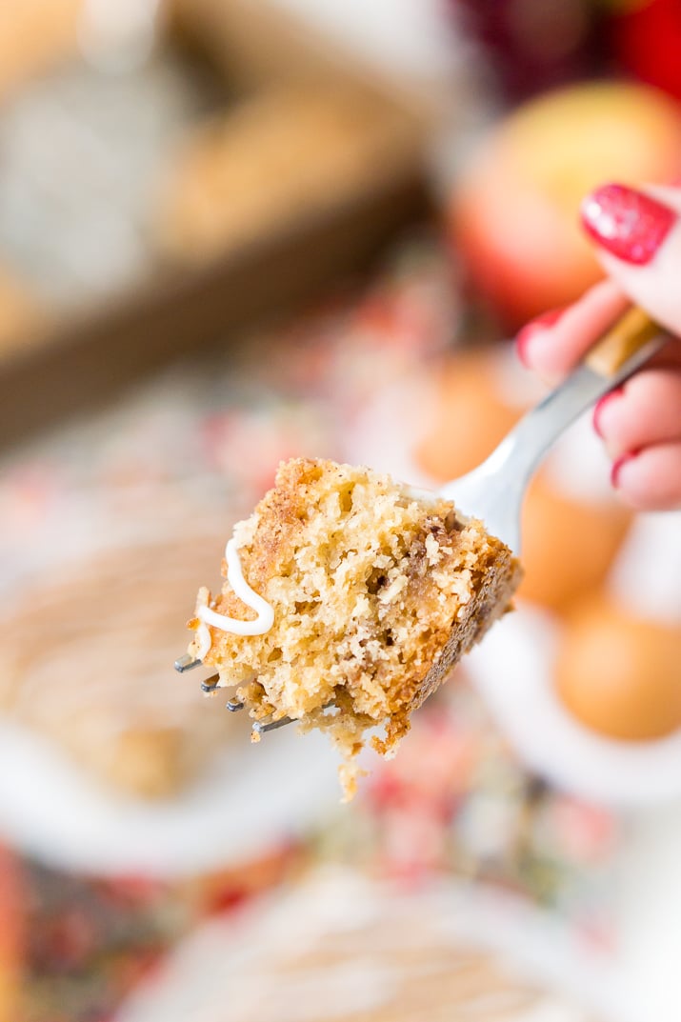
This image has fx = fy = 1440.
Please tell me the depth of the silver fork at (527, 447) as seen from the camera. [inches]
Somewhere near 10.7 inches.
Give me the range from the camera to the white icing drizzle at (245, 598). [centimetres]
The camera is 23.6 centimetres from the white icing drizzle at (245, 598).
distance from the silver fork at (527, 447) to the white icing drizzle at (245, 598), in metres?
Just about 0.067 metres.
